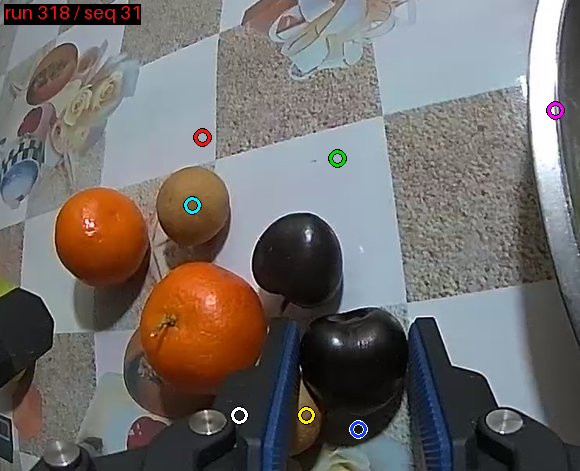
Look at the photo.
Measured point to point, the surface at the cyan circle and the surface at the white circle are 84 mm apart.
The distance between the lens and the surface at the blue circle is 134 mm.
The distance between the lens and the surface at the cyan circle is 157 mm.
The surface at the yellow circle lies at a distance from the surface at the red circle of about 115 mm.
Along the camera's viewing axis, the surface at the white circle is 89 mm out.
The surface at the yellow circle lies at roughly 123 mm from the camera.
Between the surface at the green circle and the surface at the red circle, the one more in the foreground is the surface at the green circle.
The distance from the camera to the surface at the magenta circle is 97 mm.
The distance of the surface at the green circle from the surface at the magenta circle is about 76 mm.
